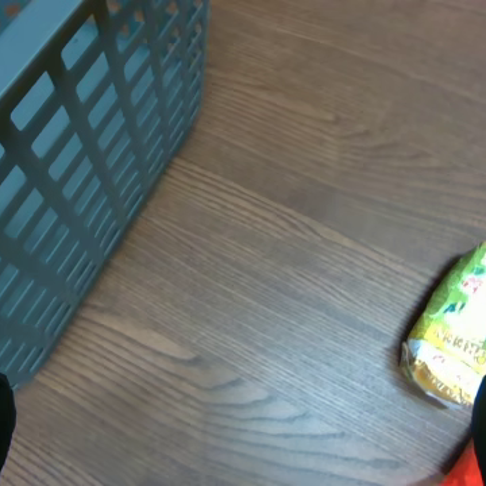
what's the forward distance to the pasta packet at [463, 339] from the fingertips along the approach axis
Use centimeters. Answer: about 20.6 centimeters
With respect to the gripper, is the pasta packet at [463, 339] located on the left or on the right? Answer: right
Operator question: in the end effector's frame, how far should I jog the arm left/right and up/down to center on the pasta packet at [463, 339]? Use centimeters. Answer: 18.0 centimeters to the right, 14.7 centimeters down
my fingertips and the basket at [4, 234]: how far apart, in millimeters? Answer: about 159 millimeters
